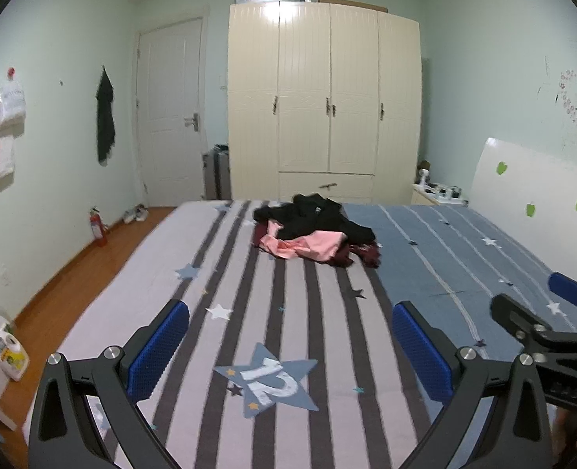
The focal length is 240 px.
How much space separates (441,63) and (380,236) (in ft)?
6.731

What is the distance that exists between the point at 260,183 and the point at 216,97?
1086 millimetres

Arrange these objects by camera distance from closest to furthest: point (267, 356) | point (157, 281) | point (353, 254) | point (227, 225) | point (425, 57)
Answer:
point (267, 356) < point (157, 281) < point (353, 254) < point (227, 225) < point (425, 57)

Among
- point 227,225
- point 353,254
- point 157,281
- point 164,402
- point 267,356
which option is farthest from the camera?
point 227,225

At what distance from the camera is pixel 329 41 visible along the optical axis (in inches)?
54.41

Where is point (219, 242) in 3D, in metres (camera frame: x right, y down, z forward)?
(-0.277, 0.034, 0.942)

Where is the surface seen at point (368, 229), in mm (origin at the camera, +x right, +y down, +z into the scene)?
(303, -20, 879)

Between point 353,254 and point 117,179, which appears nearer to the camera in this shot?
point 353,254

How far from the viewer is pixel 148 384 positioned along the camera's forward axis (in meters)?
0.068

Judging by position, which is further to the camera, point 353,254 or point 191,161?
point 191,161

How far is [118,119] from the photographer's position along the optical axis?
1830 millimetres

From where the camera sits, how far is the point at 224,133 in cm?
223.5

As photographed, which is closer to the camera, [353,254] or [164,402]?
[164,402]

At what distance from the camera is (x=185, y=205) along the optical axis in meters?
1.317

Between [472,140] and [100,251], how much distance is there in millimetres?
3246

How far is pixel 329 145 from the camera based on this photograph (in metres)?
1.782

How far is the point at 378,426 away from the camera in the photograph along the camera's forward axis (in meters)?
0.318

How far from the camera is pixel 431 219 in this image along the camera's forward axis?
1160 mm

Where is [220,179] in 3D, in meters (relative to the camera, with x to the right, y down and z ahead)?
(-0.591, -0.480, 2.002)

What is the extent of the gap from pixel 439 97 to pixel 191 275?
2500 millimetres

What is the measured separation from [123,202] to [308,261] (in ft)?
7.703

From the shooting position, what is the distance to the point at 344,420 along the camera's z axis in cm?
34.0

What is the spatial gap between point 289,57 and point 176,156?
158.0 centimetres
